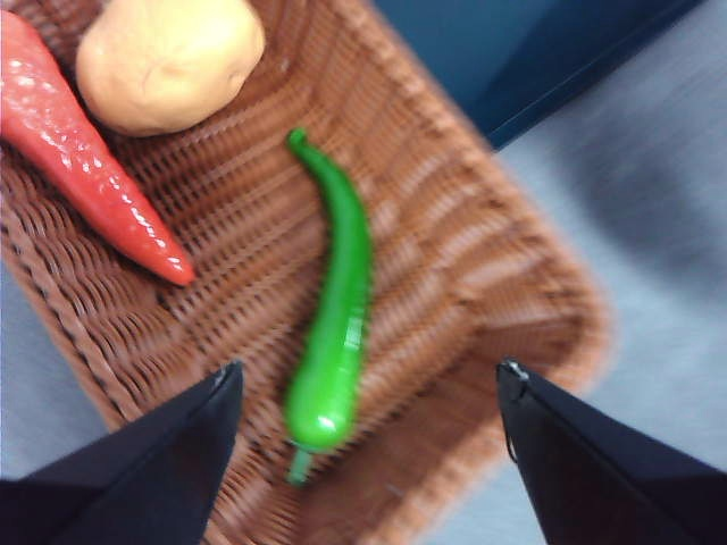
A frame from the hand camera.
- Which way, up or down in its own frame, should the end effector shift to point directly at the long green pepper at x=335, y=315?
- To aim directly at the long green pepper at x=335, y=315, the end effector must shift, in its own frame, down.
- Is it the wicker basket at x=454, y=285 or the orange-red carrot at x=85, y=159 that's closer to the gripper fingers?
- The wicker basket is nearer.
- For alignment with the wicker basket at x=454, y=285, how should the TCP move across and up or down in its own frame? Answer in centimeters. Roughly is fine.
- The sideways and vertical offset from the gripper's axis to the wicker basket at x=454, y=285 is 4 cm to the right and 3 cm down.
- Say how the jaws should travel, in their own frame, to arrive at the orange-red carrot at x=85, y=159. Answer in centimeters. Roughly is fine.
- Go 13 cm to the left, 4 cm up and 12 cm forward.
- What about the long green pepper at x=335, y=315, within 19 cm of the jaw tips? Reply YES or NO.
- YES
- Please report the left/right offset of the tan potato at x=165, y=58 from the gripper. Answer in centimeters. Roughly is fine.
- From here, 9 cm to the left.
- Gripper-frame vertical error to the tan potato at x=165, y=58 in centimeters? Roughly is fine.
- That's 8 cm up, gripper frame.
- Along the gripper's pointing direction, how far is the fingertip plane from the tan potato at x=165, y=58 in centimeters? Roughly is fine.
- Looks like 14 cm.
